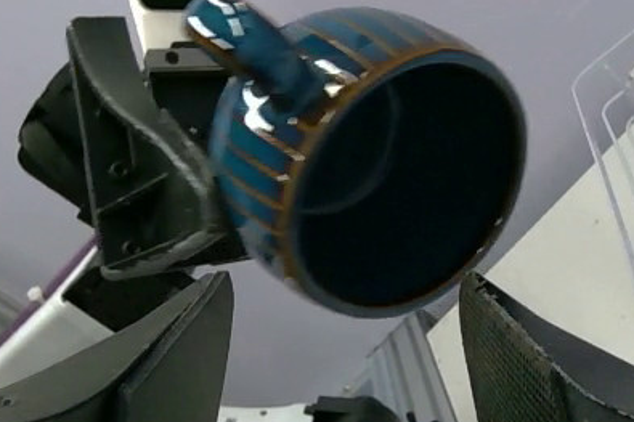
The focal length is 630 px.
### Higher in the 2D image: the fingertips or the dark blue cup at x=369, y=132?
The dark blue cup at x=369, y=132.

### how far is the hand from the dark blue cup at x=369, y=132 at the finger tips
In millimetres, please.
Around 64 millimetres.

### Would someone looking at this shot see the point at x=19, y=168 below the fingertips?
No.

